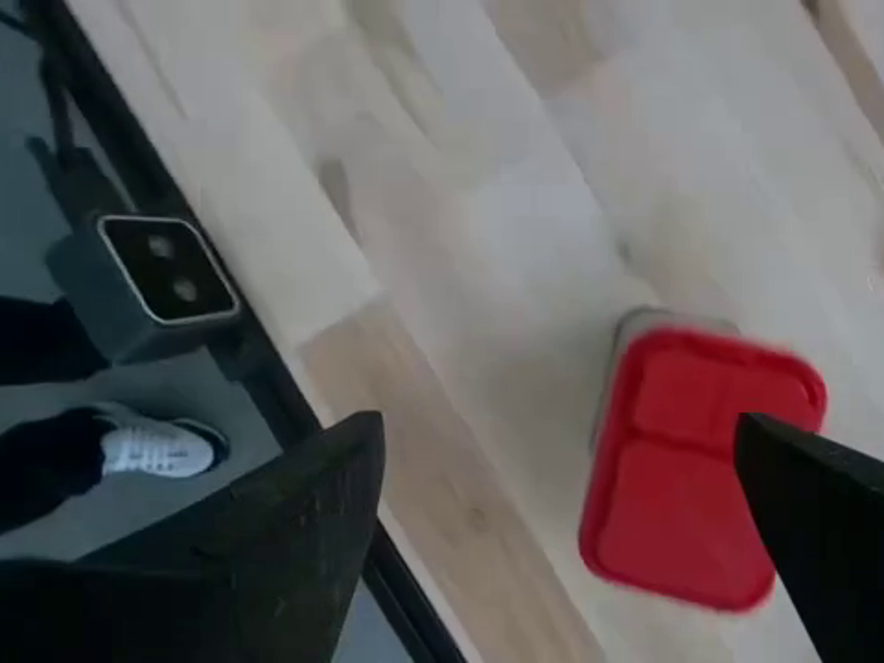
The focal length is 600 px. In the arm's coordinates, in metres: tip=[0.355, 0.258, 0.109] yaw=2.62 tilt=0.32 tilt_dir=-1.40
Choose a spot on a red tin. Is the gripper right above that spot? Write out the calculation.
Red tin: at (698, 463)
Going straight down, the gripper lands at: (600, 350)
Error right in the picture ≈ 0.028 m
Error up in the picture ≈ -0.015 m
Picture right, in the arm's axes = (cos(yaw), sin(yaw)) = (cos(2.62), sin(2.62)) = (-0.867, 0.498)
Picture up, in the arm's axes = (-sin(yaw), cos(yaw)) = (-0.498, -0.867)
Move = error right * picture right + error up * picture up = 0.028 * (-0.867, 0.498) + (-0.015) * (-0.498, -0.867) = (-0.017, 0.027) m
New position = tip + move = (0.355, 0.258) + (-0.017, 0.027) = (0.338, 0.285) m
Distance to move = sqrt((-0.017)^2 + 0.027^2) = 0.032 m
Lined up (within 0.02 m)? 0.032 >= 0.02, so no
